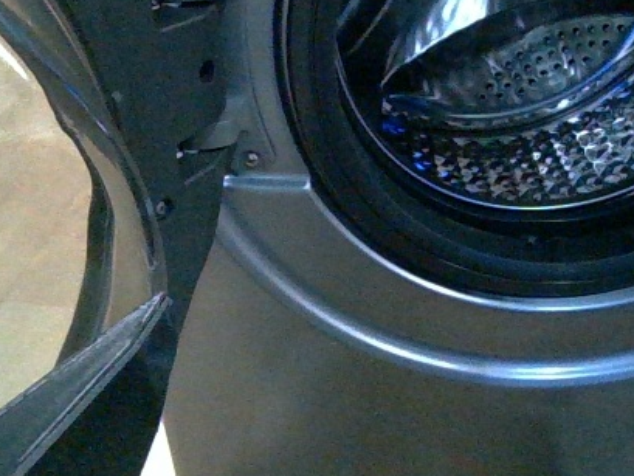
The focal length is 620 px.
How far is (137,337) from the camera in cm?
8.9

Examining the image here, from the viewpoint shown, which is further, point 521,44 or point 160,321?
point 521,44

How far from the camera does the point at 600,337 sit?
47.7 cm

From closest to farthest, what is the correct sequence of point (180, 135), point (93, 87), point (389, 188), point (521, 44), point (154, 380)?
1. point (154, 380)
2. point (93, 87)
3. point (180, 135)
4. point (389, 188)
5. point (521, 44)

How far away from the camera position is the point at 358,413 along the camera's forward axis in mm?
542

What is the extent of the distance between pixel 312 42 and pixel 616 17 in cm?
55.3

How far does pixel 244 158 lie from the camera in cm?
40.5

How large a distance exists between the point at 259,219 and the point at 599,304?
0.26m

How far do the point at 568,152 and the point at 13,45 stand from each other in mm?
513

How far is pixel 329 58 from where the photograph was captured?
362 mm

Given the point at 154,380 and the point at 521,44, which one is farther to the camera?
the point at 521,44

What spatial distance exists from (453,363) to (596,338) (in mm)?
114

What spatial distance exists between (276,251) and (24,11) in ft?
0.87

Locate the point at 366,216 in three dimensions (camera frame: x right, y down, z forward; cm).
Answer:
(3.5, -1.6, 43.3)

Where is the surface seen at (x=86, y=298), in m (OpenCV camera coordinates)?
(-0.106, 0.028, 0.296)

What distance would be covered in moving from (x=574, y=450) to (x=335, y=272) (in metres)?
0.29

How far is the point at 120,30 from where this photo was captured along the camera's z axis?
0.865 ft

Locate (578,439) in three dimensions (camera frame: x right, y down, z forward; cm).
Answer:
(23.4, 18.0, 54.3)

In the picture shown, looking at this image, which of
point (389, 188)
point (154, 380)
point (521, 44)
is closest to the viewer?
point (154, 380)

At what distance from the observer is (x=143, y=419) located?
0.09 meters

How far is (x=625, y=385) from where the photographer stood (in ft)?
1.64

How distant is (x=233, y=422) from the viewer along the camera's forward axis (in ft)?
1.85

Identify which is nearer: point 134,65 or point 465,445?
point 134,65
